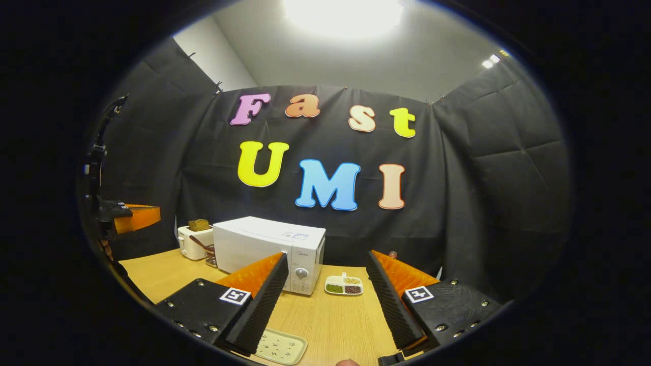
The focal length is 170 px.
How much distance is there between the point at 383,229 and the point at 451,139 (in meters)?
0.79

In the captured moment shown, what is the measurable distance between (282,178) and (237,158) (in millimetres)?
354

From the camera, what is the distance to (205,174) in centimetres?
88.7

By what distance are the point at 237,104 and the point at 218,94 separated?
40.0 cm

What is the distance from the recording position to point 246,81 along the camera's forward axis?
1817 mm

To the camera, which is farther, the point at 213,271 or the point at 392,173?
the point at 392,173

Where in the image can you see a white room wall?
(218, 61)

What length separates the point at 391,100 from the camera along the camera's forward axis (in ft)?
3.24

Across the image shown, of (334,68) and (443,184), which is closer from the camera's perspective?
(443,184)

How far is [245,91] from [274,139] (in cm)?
68.9

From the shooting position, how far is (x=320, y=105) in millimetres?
983

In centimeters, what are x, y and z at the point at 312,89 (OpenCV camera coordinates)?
(-10.0, -85.0, 102.3)

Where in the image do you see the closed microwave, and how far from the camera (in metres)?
[265,243], 0.459 metres

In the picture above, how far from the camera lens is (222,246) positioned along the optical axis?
476 mm

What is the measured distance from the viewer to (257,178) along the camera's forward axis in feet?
2.97

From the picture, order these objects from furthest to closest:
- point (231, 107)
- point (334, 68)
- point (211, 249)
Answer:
1. point (334, 68)
2. point (231, 107)
3. point (211, 249)

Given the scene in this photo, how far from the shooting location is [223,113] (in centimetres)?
97.6

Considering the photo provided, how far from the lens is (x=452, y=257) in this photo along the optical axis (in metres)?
0.58

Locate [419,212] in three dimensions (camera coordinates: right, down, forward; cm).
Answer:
(55.1, 16.7, 82.0)
